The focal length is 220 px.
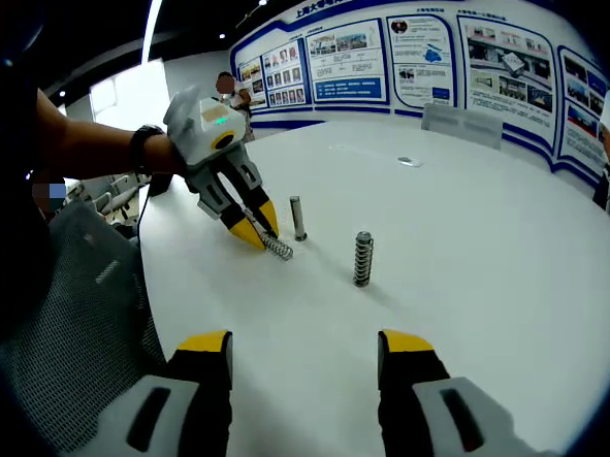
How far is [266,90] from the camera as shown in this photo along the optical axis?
3.257 meters

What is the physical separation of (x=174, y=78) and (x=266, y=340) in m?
4.885

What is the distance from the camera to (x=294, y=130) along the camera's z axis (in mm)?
1018

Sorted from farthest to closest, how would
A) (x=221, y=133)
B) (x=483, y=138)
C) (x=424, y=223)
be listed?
(x=483, y=138) > (x=424, y=223) > (x=221, y=133)

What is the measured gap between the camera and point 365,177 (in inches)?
16.68

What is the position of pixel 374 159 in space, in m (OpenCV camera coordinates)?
(0.177, -0.178, 0.519)

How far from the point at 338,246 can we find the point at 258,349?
15.1cm

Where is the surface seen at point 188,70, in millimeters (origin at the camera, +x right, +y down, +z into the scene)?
(-2373, -3220, 3082)

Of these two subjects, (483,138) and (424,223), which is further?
(483,138)

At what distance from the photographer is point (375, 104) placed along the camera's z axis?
206.8 centimetres

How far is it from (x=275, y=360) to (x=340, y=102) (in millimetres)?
2849

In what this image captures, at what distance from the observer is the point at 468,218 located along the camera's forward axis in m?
0.272

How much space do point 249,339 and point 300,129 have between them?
1.041m

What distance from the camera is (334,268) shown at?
0.756 ft

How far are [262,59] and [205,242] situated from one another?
3973 millimetres

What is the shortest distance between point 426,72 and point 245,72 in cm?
348.4

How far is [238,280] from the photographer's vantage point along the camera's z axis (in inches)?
9.15

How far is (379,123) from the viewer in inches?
41.57

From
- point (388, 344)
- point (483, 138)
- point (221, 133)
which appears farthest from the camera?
point (483, 138)

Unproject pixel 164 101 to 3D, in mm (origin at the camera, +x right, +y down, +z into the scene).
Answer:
(-2735, -2483, 3054)

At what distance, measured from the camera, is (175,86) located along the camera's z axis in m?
3.066

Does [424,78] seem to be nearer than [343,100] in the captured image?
Yes
